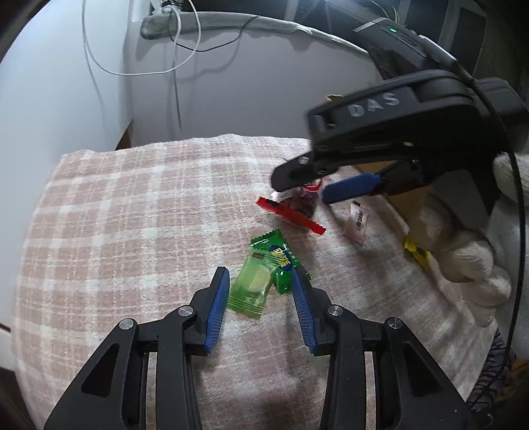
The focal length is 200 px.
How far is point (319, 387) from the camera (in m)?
0.088
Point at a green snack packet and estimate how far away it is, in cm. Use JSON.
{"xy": [248, 291], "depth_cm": 11.8}
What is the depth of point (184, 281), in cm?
11.9
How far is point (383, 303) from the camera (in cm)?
13.1
